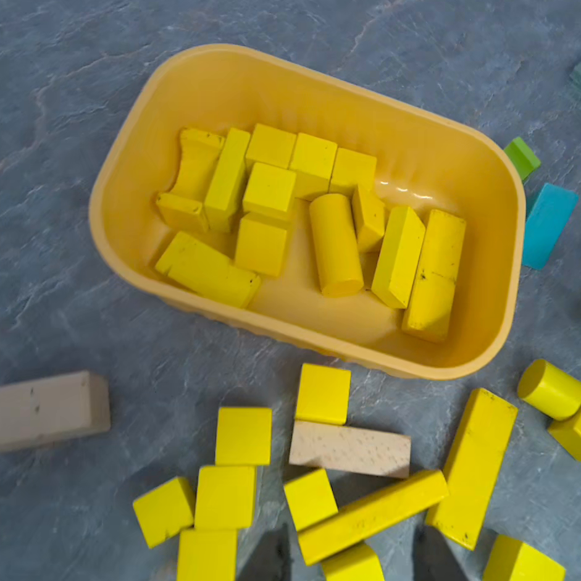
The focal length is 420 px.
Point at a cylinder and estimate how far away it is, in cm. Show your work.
Position in the image: (334, 236)
Opposite edges: (327, 194), (343, 295)
Apparent span = √((343 - 327)² + (295 - 194)²) = 102 px
Real span ≈ 6.6 cm
Depth = focal length · real span / apparent span = 420 · 6.6 / 102 = 27.2 cm
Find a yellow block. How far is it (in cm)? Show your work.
Position in the image: (486, 422)
Opposite edges: (448, 459), (497, 476)
Apparent span = √((497 - 448)² + (476 - 459)²) = 52 px
Real span ≈ 3.3 cm
Depth = focal length · real span / apparent span = 420 · 3.3 / 52 = 26.7 cm
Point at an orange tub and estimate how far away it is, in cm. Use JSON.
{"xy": [219, 87], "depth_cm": 28.3}
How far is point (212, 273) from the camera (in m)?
0.271
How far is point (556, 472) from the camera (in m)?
0.288
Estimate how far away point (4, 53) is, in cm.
31.5
